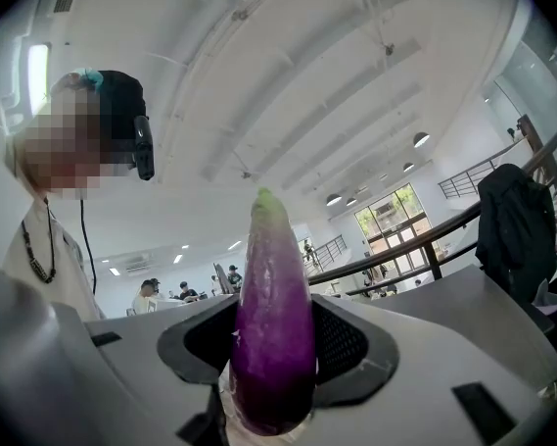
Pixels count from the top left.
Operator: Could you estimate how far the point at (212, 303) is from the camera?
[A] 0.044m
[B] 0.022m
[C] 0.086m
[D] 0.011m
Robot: C
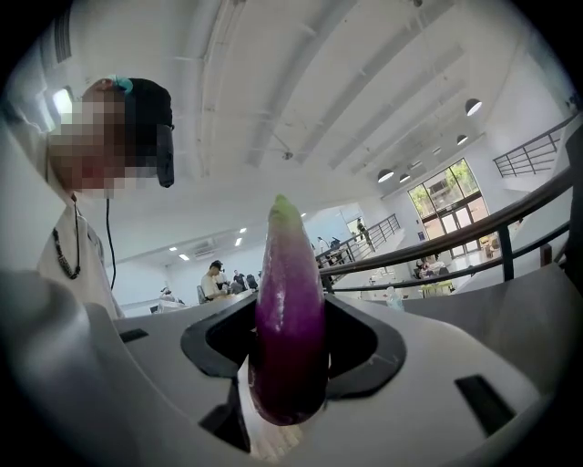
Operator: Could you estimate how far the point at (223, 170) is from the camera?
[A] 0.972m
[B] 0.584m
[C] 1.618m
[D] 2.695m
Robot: D
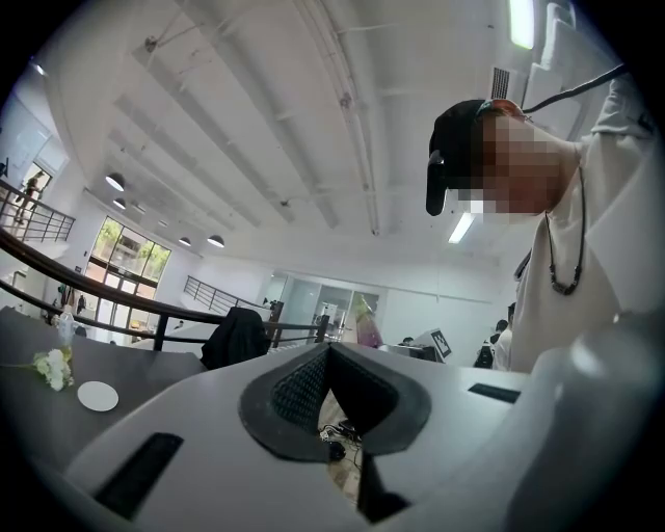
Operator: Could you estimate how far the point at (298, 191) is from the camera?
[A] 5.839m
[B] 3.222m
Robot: B
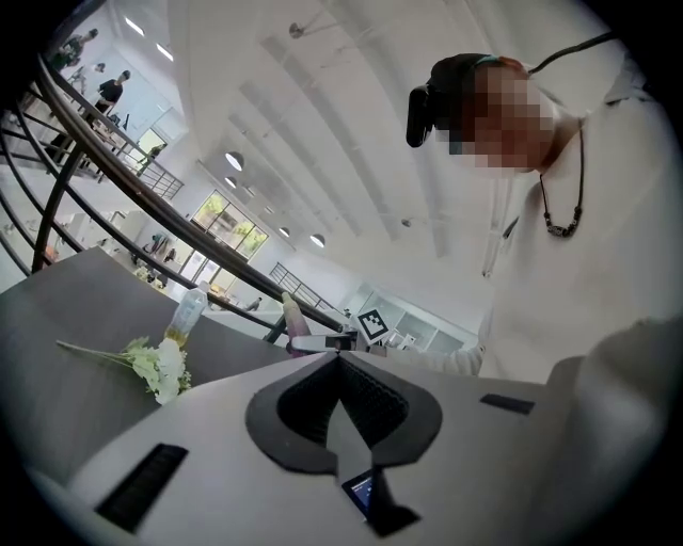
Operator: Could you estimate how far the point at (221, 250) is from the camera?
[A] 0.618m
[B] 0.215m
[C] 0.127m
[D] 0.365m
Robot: A
